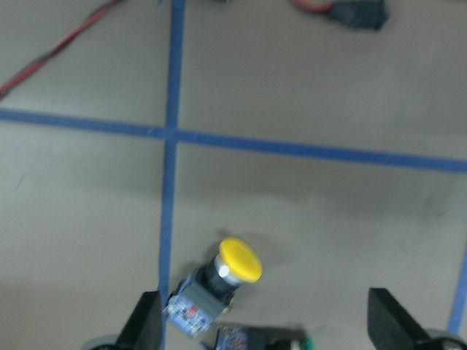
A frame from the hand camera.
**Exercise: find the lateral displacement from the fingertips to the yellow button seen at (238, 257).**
left 1.1 cm

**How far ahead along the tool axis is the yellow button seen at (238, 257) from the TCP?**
~9.2 cm

